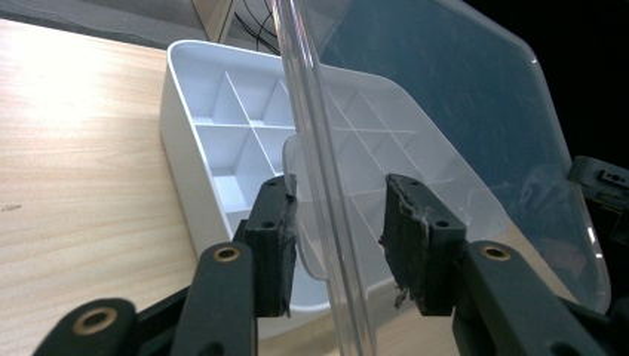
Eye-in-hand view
Question: Please report the distance between the lens and the point at (141, 88). I need it in centimetres.
Answer: 31 centimeters

Question: what depth is the point at (25, 331) at
I need it in centimetres.
Answer: 17 centimeters

Question: What is the distance between the camera and the point at (422, 300) (centimetres)?
Answer: 8 centimeters

Question: Can you see whether the point at (238, 77) or the point at (70, 206) is farther from the camera?
Answer: The point at (238, 77)

